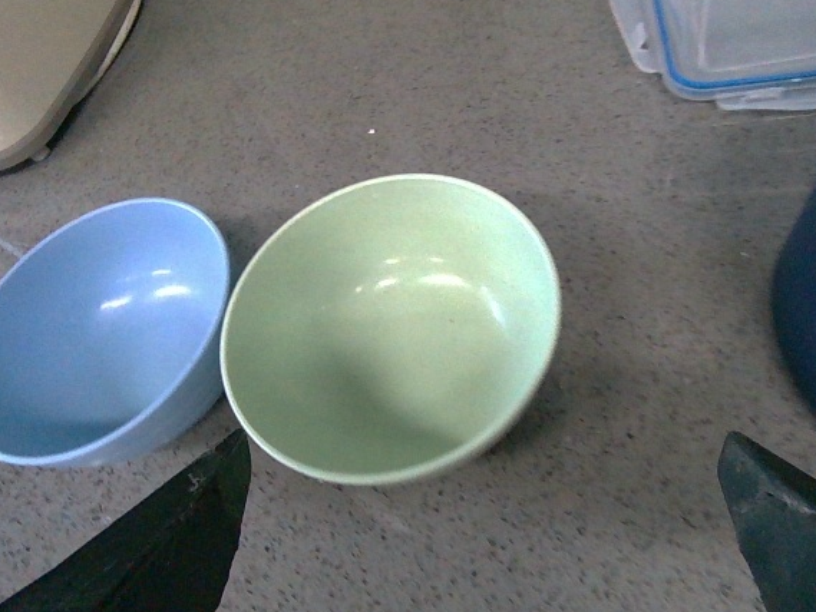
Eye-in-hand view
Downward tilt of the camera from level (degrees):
56 degrees
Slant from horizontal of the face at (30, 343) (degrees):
61 degrees
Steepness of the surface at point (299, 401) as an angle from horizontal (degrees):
70 degrees
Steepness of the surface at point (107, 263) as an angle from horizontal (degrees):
64 degrees
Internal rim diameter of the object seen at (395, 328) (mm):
127 millimetres
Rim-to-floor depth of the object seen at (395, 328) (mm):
56 millimetres
